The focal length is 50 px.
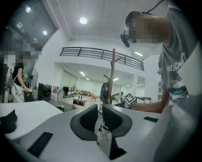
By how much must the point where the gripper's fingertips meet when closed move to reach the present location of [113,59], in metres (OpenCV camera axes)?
(0.153, -0.295, 0.397)

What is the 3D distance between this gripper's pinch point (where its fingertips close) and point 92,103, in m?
4.596

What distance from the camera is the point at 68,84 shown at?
4.761 meters

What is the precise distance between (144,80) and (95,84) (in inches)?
238.40

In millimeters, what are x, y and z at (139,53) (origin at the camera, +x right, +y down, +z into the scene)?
(3996, -2800, 3582)

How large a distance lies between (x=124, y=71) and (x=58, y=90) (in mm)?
4492

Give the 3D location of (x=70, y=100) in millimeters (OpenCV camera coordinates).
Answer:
(-2501, 1619, 3535)

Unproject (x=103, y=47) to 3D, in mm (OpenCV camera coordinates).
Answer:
(260, -2393, 2931)

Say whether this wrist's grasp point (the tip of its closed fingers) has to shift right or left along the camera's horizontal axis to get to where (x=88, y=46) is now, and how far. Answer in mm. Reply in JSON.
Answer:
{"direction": "left", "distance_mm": 765}

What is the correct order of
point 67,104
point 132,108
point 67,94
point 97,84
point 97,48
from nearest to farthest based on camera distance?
point 132,108
point 67,104
point 97,48
point 67,94
point 97,84

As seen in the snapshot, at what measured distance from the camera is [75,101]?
224.3 centimetres

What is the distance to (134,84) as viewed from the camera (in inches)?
96.92

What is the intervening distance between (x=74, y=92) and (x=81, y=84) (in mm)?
1831

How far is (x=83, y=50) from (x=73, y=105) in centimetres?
351.4

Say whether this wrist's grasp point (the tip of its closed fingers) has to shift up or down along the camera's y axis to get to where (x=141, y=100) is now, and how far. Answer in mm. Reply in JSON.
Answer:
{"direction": "down", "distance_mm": 752}

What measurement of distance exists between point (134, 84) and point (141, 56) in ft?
14.299

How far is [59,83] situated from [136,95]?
215.02 inches

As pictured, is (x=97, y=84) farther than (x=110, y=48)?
Yes

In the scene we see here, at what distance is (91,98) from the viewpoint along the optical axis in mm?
4856

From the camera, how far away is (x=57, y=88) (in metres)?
2.935

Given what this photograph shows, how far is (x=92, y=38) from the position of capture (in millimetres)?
3035

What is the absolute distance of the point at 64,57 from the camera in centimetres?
245.5

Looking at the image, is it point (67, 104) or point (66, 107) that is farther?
point (67, 104)

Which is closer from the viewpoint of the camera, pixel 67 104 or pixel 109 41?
pixel 67 104

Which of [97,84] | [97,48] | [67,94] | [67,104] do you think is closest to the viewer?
[67,104]

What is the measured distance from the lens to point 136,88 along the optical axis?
2387 millimetres

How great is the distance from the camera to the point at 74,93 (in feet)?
18.524
